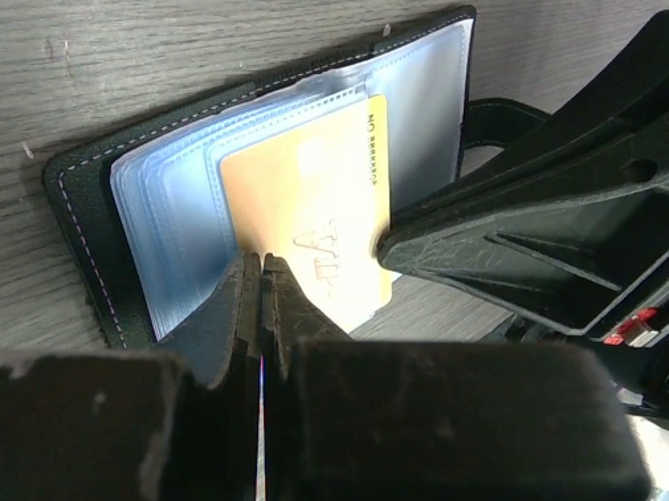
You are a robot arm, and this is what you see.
Do we move right or left to line up with the card holder located at (425, 155)? Reply in plain English.
Answer: Compared with the jaws, the card holder located at (425, 155) is off to the right.
Verify: TCP axis passes within 0.86 cm of the yellow-orange credit card.
Answer: No
how far till the fingertips are even with the card holder located at (425, 155)
Roughly is fine. Reply in plain English.
Answer: Moving straight along its axis, the tool tip reaches the level of the card holder located at (425, 155) after 5 cm.
How much further along its pointing direction must the tool tip go to reach the level of the yellow-orange credit card? Roughly is fine. Reply in plain English.
Answer: The yellow-orange credit card lies ahead of the gripper tips, along the gripper axis, by 2 cm.
